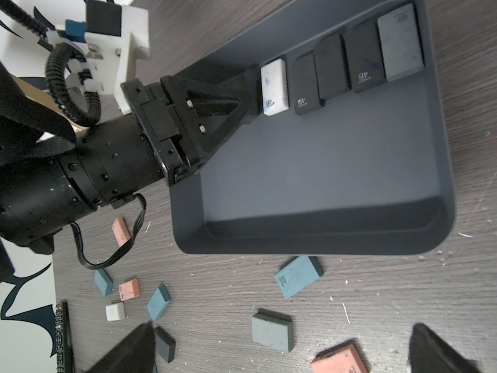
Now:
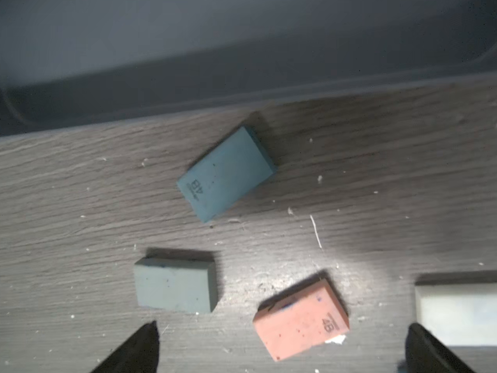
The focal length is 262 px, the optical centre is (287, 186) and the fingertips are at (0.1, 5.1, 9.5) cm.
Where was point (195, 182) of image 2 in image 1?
[282, 276]
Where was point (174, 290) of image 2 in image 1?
[270, 335]
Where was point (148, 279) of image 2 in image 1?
[258, 326]
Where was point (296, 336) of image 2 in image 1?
out of view
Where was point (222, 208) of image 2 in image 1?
[295, 292]
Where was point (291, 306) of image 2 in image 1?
[331, 357]
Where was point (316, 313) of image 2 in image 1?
[345, 364]
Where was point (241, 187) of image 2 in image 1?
[305, 283]
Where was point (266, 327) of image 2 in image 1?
[318, 368]
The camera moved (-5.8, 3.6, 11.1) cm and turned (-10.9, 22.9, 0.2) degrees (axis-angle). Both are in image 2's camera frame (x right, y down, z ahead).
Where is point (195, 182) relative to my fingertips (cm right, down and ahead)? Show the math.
In image 1: (282, 276)
Lens distortion: small, but non-square pixels can throw off triangulation
Estimated depth ≈ 13.0 cm
Right of the camera = (x - centre x) * depth / focal length = (195 - 287) * 13.0 / 262 = -4.6 cm
Down from the camera = (y - centre y) * depth / focal length = (182 - 186) * 13.0 / 262 = -0.2 cm
From the fingertips = (right, down, depth) - fingertips = (-4.6, -0.2, 13.0) - (0.1, 5.1, 9.5) = (-4.7, -5.3, 3.5) cm
Between the fingers? no
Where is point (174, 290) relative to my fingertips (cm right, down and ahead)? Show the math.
In image 1: (270, 335)
Lens distortion: small, but non-square pixels can throw off triangulation
Estimated depth ≈ 14.5 cm
Right of the camera ≈ -6.2 cm
Down from the camera ≈ 5.4 cm
From the fingertips = (right, down, depth) - fingertips = (-6.2, 5.4, 14.5) - (0.1, 5.1, 9.5) = (-6.3, 0.3, 5.0) cm
Between the fingers? no
